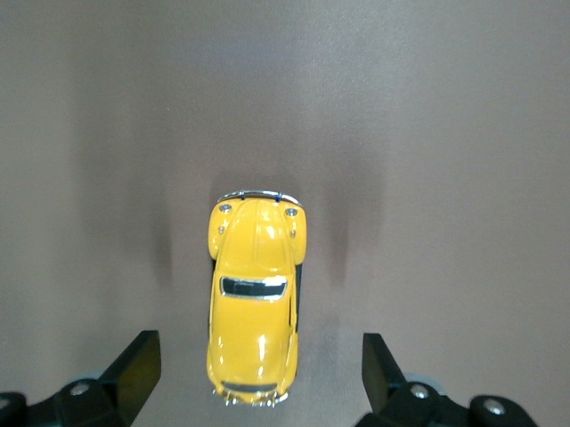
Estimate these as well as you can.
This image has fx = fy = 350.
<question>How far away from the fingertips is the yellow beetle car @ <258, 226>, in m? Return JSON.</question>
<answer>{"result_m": 0.055}</answer>
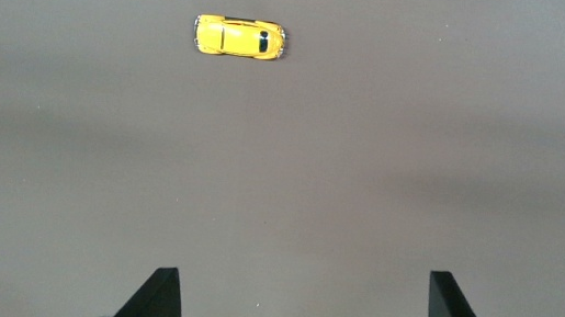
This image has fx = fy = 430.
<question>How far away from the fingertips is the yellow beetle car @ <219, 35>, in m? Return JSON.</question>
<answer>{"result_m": 0.407}</answer>
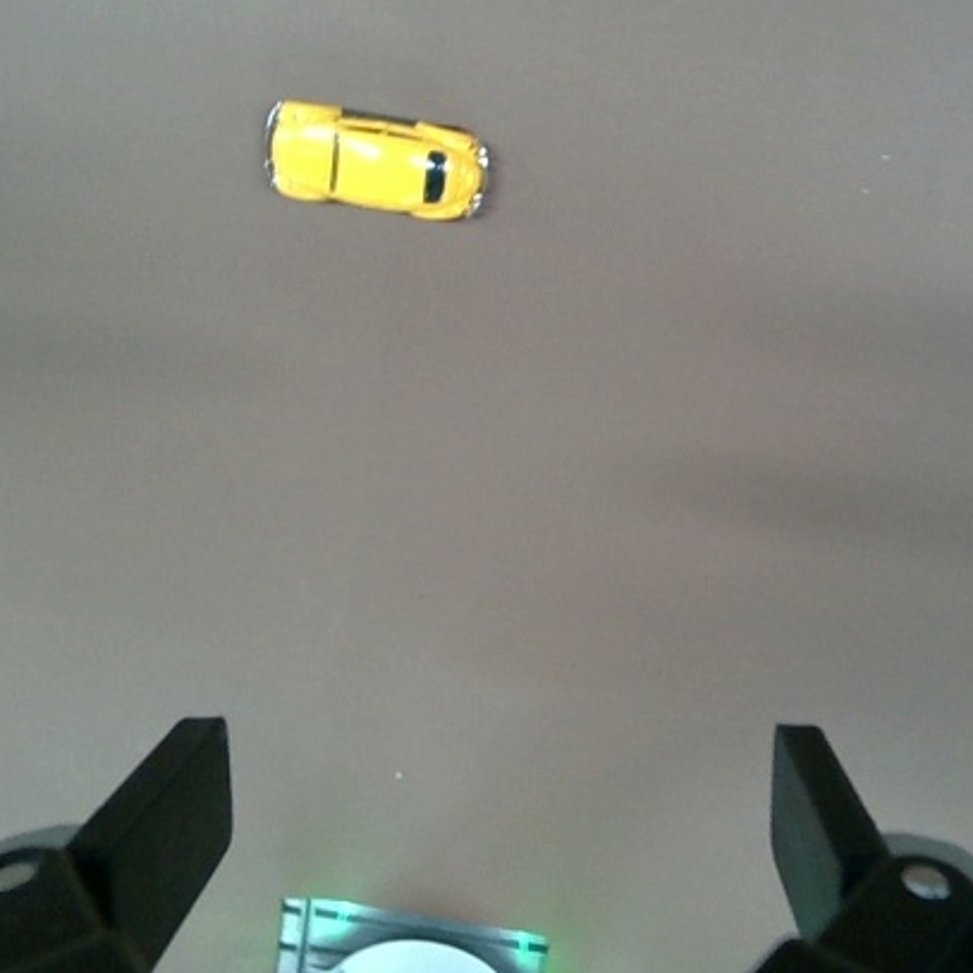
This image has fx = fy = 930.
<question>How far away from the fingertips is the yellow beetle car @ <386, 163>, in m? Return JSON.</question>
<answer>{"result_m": 0.345}</answer>
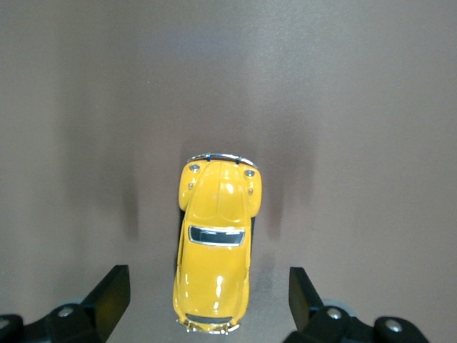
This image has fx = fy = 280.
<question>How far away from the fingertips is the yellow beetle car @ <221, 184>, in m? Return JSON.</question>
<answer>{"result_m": 0.056}</answer>
